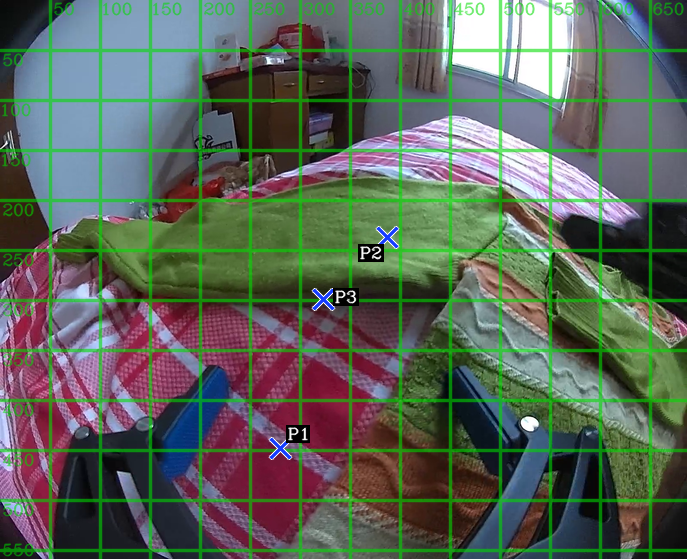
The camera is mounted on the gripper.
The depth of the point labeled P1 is 4 inches.
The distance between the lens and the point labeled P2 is 7 inches.
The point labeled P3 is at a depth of 5 inches.
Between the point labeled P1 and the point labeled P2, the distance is 5 inches.
